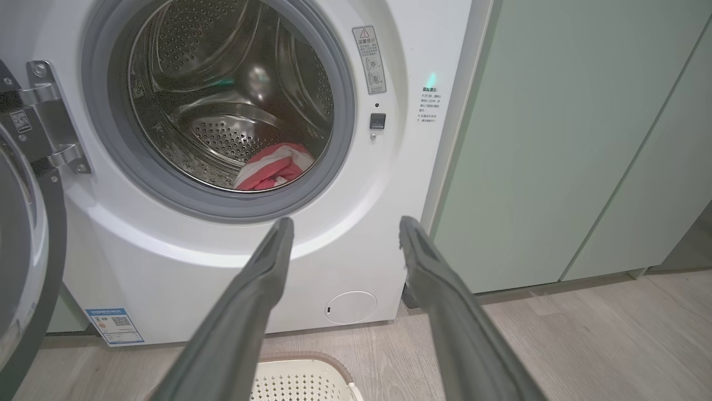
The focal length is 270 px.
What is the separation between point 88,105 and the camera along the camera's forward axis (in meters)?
0.311

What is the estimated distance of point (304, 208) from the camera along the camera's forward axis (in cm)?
45.2

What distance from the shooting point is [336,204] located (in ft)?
1.489

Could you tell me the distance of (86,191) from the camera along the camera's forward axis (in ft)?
1.196

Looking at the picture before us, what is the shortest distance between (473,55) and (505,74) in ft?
0.189

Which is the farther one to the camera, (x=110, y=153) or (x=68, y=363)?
(x=68, y=363)

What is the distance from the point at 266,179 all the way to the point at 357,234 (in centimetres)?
22.6

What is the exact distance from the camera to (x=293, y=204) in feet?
1.455

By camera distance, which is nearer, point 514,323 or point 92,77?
point 92,77

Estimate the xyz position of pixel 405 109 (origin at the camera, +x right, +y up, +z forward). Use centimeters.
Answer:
(6.8, 11.4, 37.5)

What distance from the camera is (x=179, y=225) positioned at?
1.392 feet

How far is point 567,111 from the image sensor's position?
43.4cm

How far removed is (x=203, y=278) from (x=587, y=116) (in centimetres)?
70.9

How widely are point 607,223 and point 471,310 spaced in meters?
0.790

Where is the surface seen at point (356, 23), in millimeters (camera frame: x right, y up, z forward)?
(1, 202, 323)

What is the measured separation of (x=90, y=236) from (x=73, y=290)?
0.140 metres

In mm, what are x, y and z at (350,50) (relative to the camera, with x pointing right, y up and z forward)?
(-6, 177, 339)

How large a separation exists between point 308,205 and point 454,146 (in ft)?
0.834

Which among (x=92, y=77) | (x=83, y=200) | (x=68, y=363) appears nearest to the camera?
(x=92, y=77)

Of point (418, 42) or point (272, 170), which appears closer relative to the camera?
point (418, 42)

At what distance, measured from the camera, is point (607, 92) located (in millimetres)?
431

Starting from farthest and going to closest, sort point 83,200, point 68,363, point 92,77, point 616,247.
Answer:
point 616,247
point 68,363
point 83,200
point 92,77

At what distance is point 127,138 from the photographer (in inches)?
13.80
